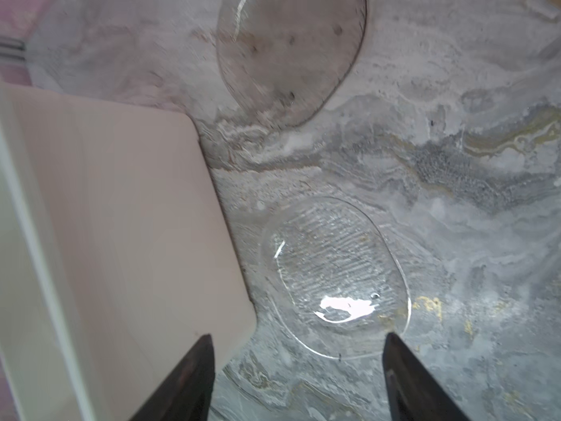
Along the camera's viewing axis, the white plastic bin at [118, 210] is 22 centimeters out.
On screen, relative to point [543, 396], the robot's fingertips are higher.
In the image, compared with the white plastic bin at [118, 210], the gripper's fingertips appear lower.
